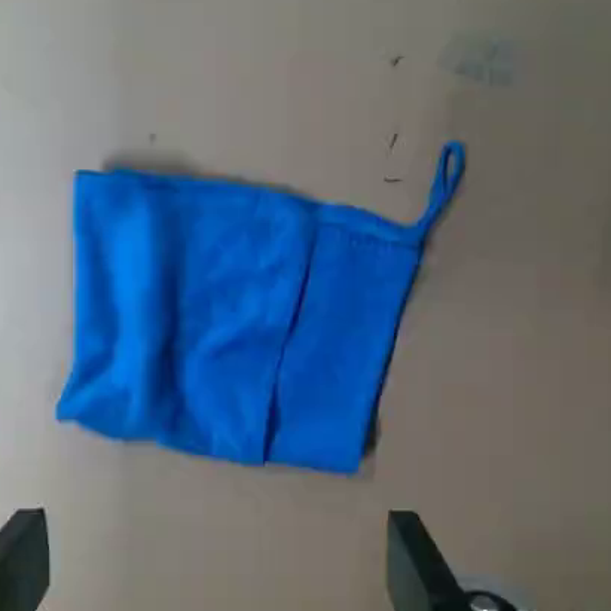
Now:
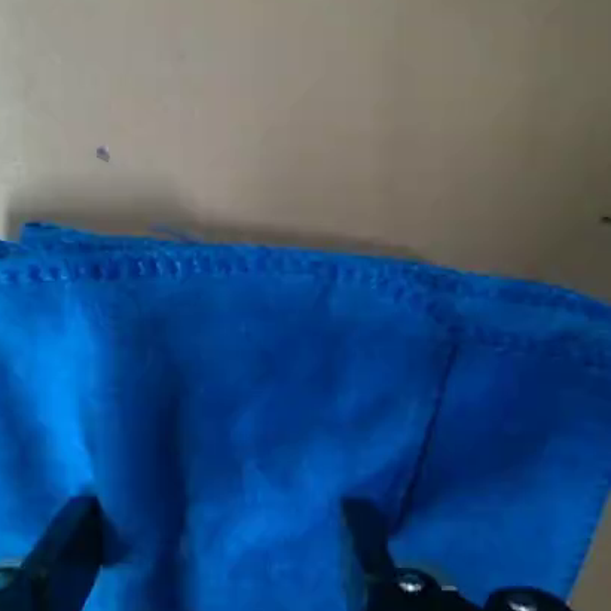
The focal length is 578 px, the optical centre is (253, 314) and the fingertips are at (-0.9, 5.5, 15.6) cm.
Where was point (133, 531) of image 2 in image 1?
[152, 330]
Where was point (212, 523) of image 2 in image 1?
[193, 331]
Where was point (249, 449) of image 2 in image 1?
[215, 291]
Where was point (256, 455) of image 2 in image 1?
[219, 295]
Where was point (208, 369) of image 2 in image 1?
[198, 244]
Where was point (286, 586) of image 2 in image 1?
[232, 375]
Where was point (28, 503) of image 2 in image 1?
[100, 315]
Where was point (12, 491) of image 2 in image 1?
[93, 307]
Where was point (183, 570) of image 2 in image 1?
[177, 358]
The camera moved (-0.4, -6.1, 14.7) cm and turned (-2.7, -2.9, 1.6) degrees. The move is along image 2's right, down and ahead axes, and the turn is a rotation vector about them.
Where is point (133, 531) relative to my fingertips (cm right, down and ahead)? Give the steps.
In image 1: (152, 330)
Lens distortion: small
Corrected for the turn = (152, 330) rotated by (2.7, 2.9, -1.6) degrees = (182, 305)
Disparity in y = 305 - 531 = -226 px
Pixels from centre = 305 - 314 = -9 px
Depth = (focal length * move down - pixels from centre * move ahead) / disparity = (578 * (-6.1) - (-9) * 14.7) / (-226) = (-3525.8 - (-132.3)) / (-226) = -3393.5 / (-226) = 15.0 cm
Right of the camera = (x - centre x) * depth / focal length = (133 - 253) * 15.0 / 578 = -3.1 cm
Down from the camera = (y - centre y) * depth / focal length = (531 - 314) * 15.0 / 578 = 5.6 cm
Offset = (right, down, depth) - fingertips = (-3.1, 5.6, 15.0) - (-0.9, 5.5, 15.6) = (-2.2, 0.1, -0.6) cm
Would the fingertips close on that exact spot? maybe
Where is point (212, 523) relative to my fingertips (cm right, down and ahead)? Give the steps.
In image 1: (193, 331)
Lens distortion: small
Corrected for the turn = (193, 331) rotated by (2.7, 2.9, -1.6) degrees = (223, 305)
Disparity in y = 305 - 523 = -218 px
Pixels from centre = 305 - 314 = -9 px
Depth = (focal length * move down - pixels from centre * move ahead) / disparity = (578 * (-6.1) - (-9) * 14.7) / (-218) = (-3525.8 - (-132.3)) / (-218) = -3393.5 / (-218) = 15.6 cm
Right of the camera = (x - centre x) * depth / focal length = (212 - 253) * 15.6 / 578 = -1.1 cm
Down from the camera = (y - centre y) * depth / focal length = (523 - 314) * 15.6 / 578 = 5.6 cm
Offset = (right, down, depth) - fingertips = (-1.1, 5.6, 15.6) - (-0.9, 5.5, 15.6) = (-0.2, 0.1, 0.0) cm
Would the fingertips close on that exact spot? yes
